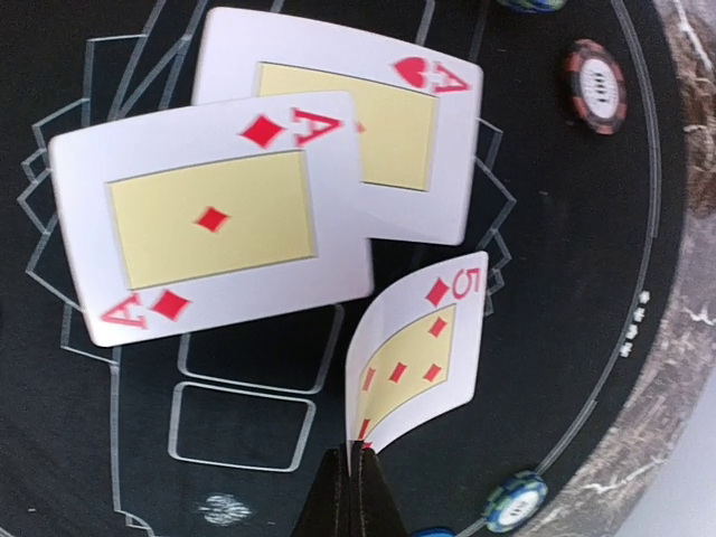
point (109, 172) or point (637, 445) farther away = point (637, 445)
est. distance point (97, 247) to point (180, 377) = 2 in
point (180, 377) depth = 4 in
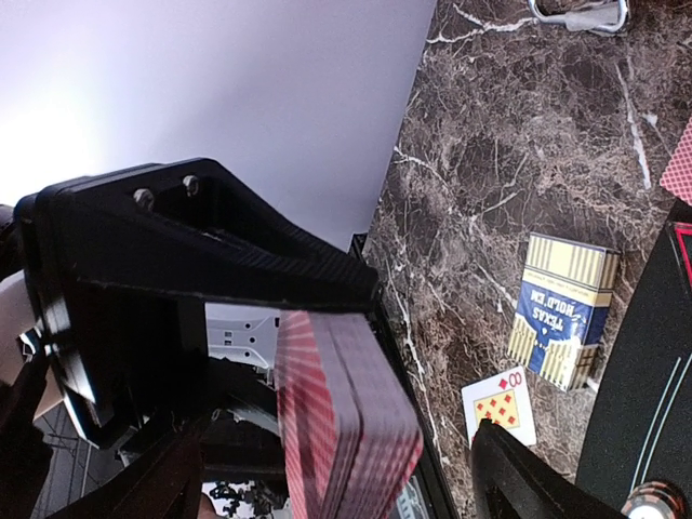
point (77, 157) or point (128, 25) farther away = point (77, 157)
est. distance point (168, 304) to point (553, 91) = 11 in
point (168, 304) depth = 5 in
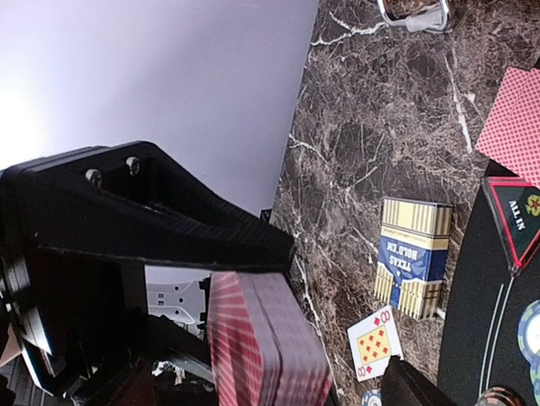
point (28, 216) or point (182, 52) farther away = point (182, 52)
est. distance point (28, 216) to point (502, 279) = 10 in
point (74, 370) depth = 5 in
